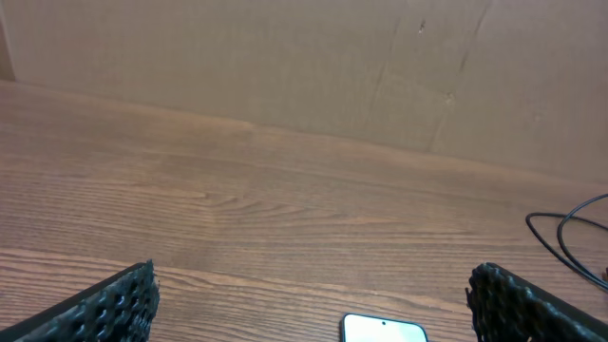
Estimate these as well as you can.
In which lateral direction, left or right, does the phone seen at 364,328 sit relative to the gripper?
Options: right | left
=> right
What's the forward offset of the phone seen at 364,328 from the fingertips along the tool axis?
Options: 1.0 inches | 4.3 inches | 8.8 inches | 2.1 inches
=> 4.3 inches
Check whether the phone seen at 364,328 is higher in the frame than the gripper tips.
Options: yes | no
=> no
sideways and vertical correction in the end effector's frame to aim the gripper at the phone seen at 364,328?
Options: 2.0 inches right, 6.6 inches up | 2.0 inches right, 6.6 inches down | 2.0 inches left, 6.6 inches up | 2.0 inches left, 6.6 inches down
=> 2.0 inches right, 6.6 inches down
